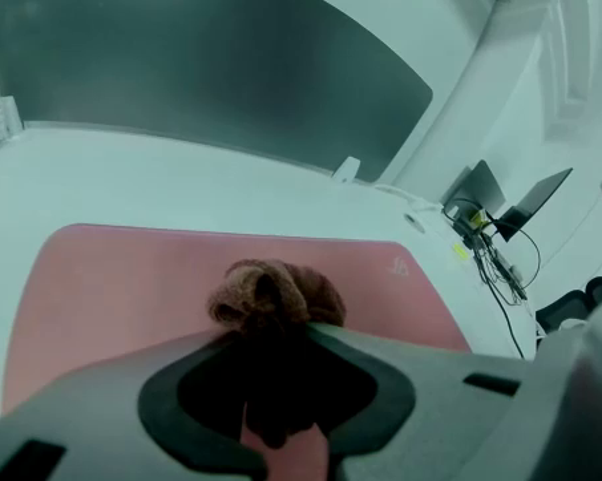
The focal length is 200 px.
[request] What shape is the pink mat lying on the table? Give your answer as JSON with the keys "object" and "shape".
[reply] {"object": "pink mat", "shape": "rectangle with rounded corners"}
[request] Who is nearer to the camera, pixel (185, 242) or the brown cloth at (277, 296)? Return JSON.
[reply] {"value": "brown cloth at (277, 296)"}
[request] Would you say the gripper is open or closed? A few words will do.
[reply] Mostly closed
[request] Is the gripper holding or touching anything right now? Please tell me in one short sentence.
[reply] It appears to be holding a bunched-up brown cloth.
